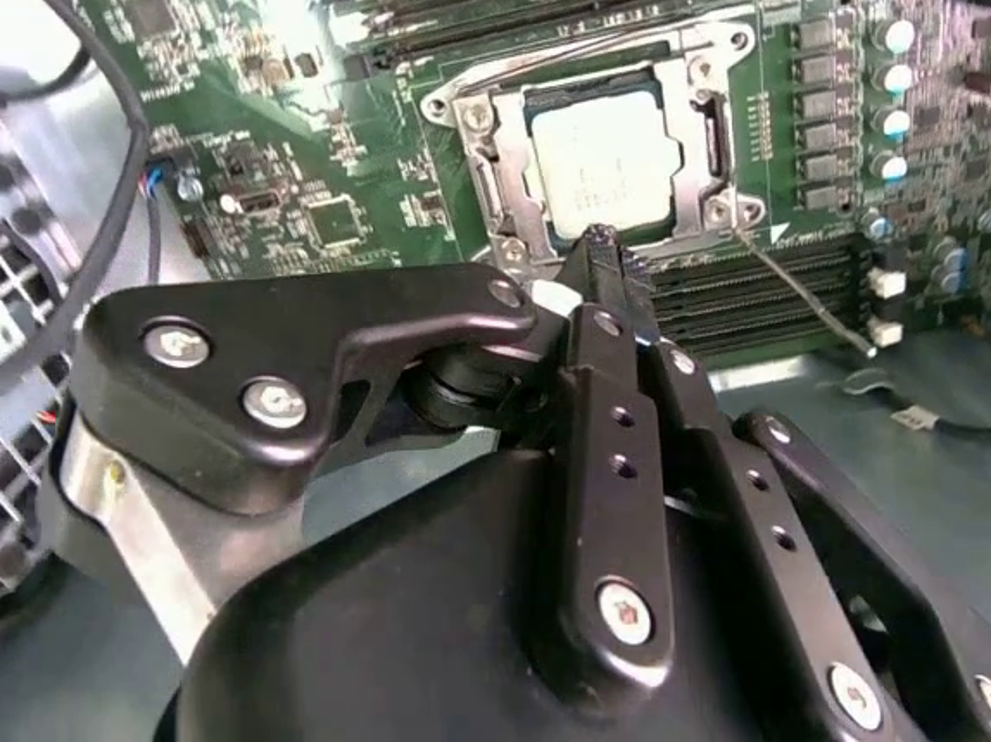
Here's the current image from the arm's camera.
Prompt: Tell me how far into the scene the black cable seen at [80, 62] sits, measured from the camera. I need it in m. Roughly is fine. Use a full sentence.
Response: As far as I can tell, the black cable seen at [80, 62] is 0.21 metres from the camera.

